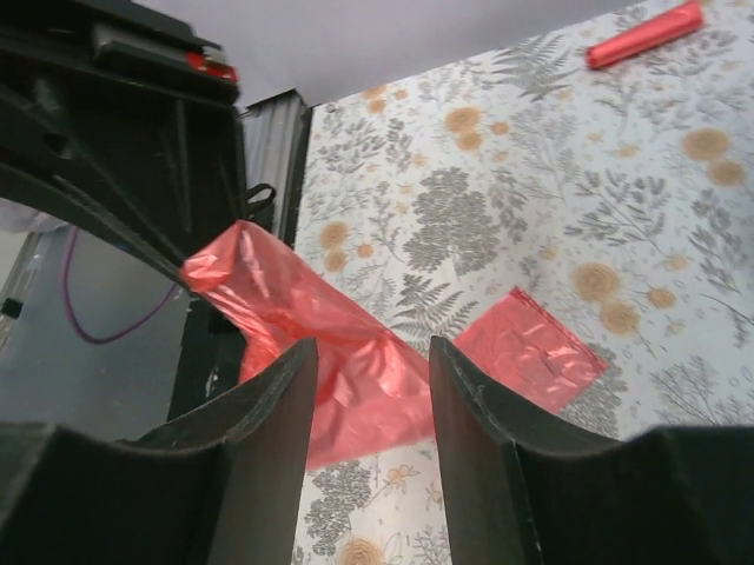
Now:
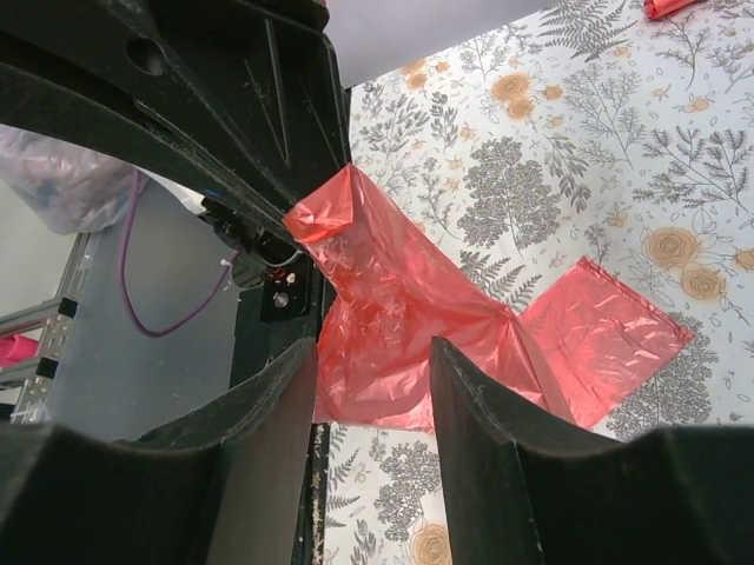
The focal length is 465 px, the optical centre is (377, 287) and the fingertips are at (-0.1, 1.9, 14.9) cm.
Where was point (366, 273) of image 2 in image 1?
[257, 311]
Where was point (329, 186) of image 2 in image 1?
[218, 242]
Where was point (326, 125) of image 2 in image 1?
[232, 185]
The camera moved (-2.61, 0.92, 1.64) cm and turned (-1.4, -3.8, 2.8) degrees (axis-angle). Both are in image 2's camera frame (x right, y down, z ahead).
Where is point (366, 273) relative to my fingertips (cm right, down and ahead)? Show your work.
Same point in image 1: (257, 311)
Lens distortion: small
Corrected for the turn = (257, 311) rotated by (1.4, 3.8, -2.8) degrees = (291, 304)
Parallax in x = 291 - 366 = -75 px
Pixels from centre = 291 - 377 = -86 px
Depth = (focal length × move right - pixels from centre × move ahead) / parallax = (465 × (-2.61) - (-86) × 1.64) / (-75) = (-1213.65 - (-141.04)) / (-75) = -1072.61 / (-75) = 14.3 cm
Right of the camera = (x - centre x) × depth / focal length = (366 - 377) × 14.3 / 465 = -0.3 cm
Down from the camera = (y - centre y) × depth / focal length = (273 - 287) × 14.3 / 465 = -0.4 cm
From the fingertips = (right, down, depth) - fingertips = (-0.3, -0.4, 14.3) - (-0.1, 1.9, 14.9) = (-0.2, -2.3, -0.6) cm
Between the fingers? no
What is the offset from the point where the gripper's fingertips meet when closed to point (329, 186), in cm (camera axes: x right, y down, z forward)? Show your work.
Same point in image 1: (218, 242)
Lens distortion: small
Corrected for the turn = (218, 242) rotated by (1.4, 3.8, -2.8) degrees = (249, 238)
Parallax in x = 249 - 329 = -80 px
Pixels from centre = 249 - 377 = -128 px
Depth = (focal length × move right - pixels from centre × move ahead) / parallax = (465 × (-2.61) - (-128) × 1.64) / (-80) = (-1213.65 - (-209.92)) / (-80) = -1003.73 / (-80) = 12.5 cm
Right of the camera = (x - centre x) × depth / focal length = (329 - 377) × 12.5 / 465 = -1.3 cm
Down from the camera = (y - centre y) × depth / focal length = (186 - 287) × 12.5 / 465 = -2.7 cm
From the fingertips = (right, down, depth) - fingertips = (-1.3, -2.7, 12.5) - (-0.1, 1.9, 14.9) = (-1.2, -4.6, -2.4) cm
Between the fingers? no
